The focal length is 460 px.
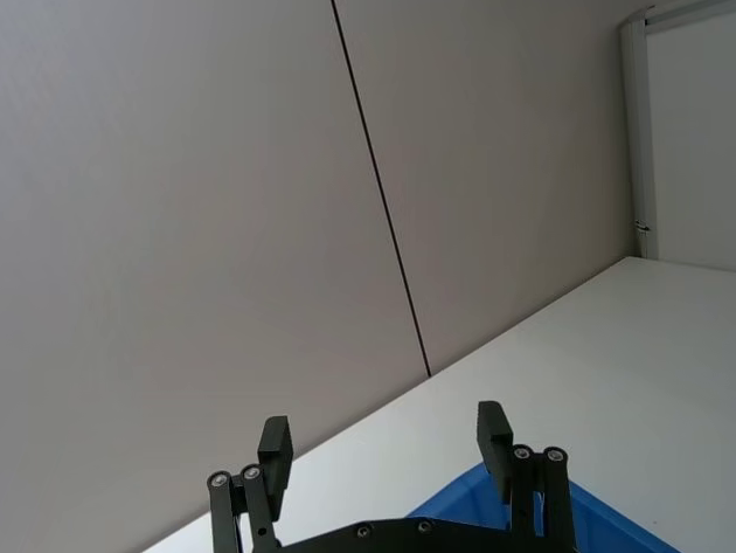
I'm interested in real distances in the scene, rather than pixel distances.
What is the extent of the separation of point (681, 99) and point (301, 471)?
0.666 metres

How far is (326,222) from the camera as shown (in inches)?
19.11

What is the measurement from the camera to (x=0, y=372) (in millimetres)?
362

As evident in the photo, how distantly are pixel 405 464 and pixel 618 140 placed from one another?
57.5 centimetres

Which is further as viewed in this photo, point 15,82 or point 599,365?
point 599,365

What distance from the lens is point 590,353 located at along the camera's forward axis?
0.550 m

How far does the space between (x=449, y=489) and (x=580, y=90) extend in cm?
56.9

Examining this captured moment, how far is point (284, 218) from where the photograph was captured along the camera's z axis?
0.462 meters

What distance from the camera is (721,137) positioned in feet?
1.904

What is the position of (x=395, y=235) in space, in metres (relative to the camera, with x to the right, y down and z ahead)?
(0.032, -0.047, 0.532)

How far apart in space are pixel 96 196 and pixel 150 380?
16.9 centimetres

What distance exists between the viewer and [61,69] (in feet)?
1.155

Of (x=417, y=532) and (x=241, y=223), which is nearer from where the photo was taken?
(x=417, y=532)

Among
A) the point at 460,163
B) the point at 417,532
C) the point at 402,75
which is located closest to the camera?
the point at 417,532

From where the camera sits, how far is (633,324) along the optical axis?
578 millimetres

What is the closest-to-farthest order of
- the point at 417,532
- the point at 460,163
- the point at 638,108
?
1. the point at 417,532
2. the point at 460,163
3. the point at 638,108

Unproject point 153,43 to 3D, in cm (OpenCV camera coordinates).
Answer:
(-18.0, -19.5, 38.0)

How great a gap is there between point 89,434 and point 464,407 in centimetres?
37.1

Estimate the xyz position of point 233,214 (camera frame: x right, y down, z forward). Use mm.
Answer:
(-128, -59, 436)

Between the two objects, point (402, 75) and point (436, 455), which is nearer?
point (436, 455)

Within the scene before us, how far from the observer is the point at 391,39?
0.487m

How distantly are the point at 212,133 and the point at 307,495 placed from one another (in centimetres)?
35.6

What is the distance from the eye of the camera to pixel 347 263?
507mm
